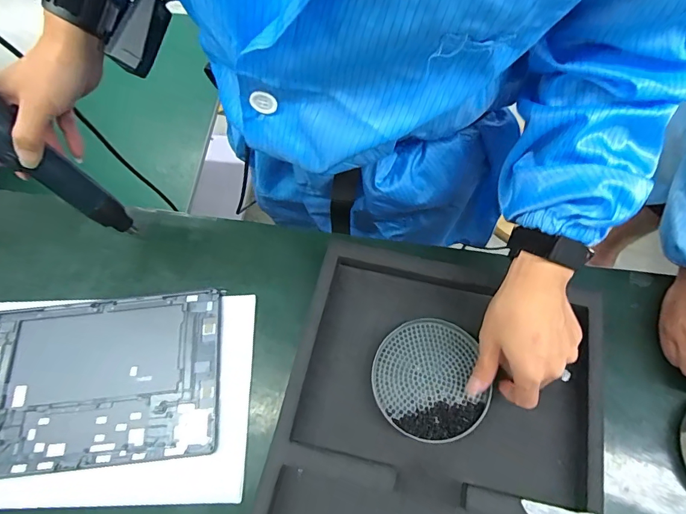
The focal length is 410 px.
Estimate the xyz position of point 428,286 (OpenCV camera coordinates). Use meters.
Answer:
(0.094, 0.032, 0.438)

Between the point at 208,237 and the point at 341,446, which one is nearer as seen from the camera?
the point at 341,446

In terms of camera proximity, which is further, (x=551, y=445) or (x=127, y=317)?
(x=127, y=317)

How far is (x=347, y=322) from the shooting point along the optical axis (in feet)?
1.406

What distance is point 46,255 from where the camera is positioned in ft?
1.625

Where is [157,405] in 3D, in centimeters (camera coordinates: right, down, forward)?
(-18.6, 15.0, 41.9)

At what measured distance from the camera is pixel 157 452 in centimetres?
40.3

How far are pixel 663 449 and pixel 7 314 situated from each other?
69.8 cm

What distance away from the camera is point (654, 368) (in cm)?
41.4

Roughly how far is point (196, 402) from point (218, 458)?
0.058 meters

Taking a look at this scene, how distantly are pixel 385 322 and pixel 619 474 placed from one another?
261 millimetres

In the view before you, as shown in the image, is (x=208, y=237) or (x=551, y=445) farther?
(x=208, y=237)

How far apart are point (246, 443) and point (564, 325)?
314 millimetres

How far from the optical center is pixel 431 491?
0.371m

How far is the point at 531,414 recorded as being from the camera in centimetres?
38.6

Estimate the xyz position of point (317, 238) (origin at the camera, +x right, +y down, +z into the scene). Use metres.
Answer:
(-0.029, -0.022, 0.477)

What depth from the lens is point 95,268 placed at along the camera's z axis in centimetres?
49.0

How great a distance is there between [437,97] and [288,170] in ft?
0.833

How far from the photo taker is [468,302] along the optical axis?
0.423 meters

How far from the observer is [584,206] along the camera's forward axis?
28.8 cm

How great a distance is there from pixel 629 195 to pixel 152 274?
469 millimetres
